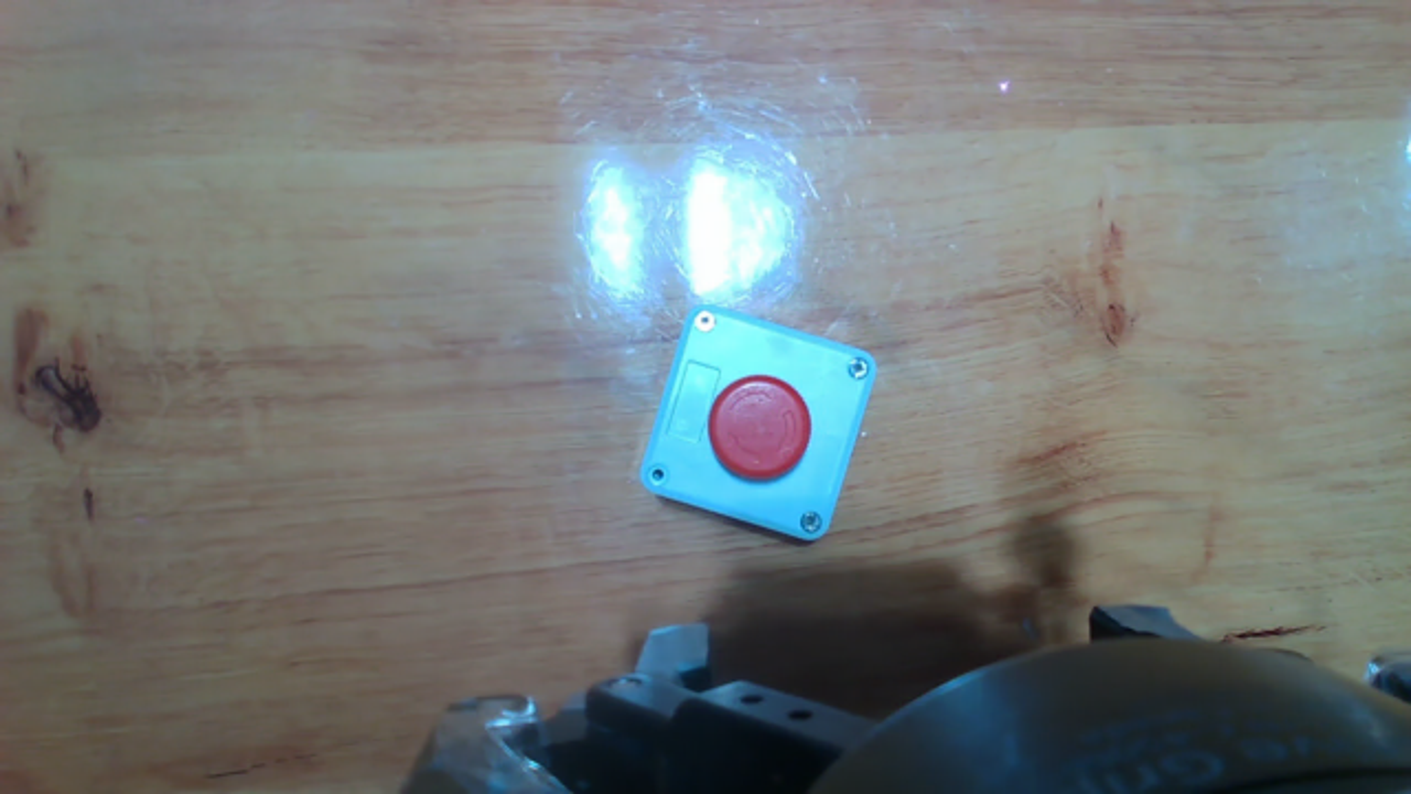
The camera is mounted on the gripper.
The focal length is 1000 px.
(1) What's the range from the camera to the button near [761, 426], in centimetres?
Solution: 34.1 cm
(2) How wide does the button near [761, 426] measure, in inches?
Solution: 1.3 in
